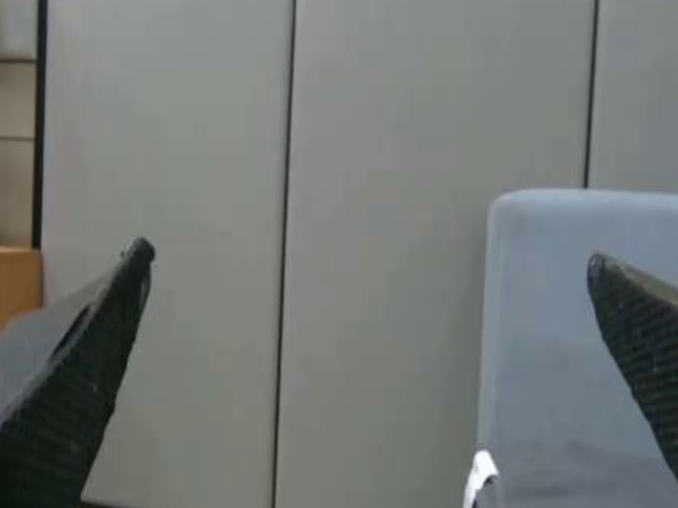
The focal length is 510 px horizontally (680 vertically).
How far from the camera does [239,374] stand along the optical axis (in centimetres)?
102.4

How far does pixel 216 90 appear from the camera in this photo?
1.041 metres

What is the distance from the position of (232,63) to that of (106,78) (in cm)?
28.5

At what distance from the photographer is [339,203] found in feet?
3.248

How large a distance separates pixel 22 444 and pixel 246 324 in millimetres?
960

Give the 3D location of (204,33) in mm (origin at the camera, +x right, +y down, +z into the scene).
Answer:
(-278, -337, 1046)

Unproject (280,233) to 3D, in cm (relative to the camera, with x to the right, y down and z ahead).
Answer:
(-11.9, -3.0, 101.4)

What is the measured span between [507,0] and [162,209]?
0.739 m

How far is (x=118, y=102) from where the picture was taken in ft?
3.546

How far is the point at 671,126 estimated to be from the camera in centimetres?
89.2

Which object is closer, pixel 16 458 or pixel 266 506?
pixel 16 458

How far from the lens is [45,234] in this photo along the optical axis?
3.641ft

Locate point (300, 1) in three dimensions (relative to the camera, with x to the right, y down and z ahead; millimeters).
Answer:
(-78, -368, 1005)

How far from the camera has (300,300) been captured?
3.285ft

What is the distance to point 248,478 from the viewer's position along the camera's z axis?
101.7 cm

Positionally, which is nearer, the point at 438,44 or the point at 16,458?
the point at 16,458

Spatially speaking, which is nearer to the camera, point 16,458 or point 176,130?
point 16,458

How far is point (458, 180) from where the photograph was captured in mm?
951

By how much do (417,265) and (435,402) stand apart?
0.196 m

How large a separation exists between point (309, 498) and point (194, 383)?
0.956 ft

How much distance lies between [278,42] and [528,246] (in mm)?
562
